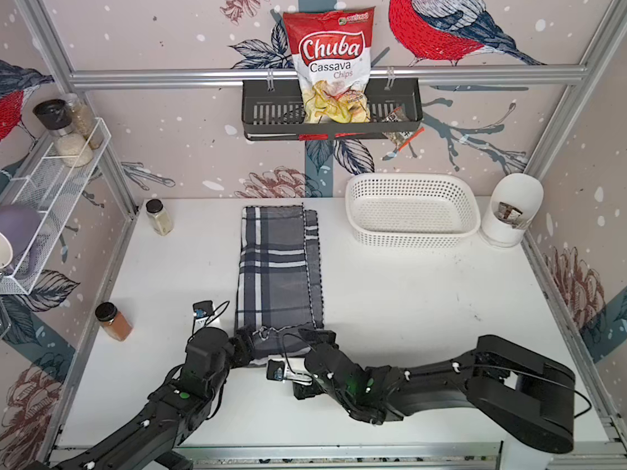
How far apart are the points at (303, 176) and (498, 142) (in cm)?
56.4
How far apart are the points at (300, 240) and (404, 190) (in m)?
0.360
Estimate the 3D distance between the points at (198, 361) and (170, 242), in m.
0.583
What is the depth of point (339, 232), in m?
1.167
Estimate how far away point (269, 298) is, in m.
1.021
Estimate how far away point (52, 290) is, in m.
0.923
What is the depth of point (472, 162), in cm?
120.0
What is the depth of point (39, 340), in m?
0.870
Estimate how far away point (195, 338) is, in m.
0.672
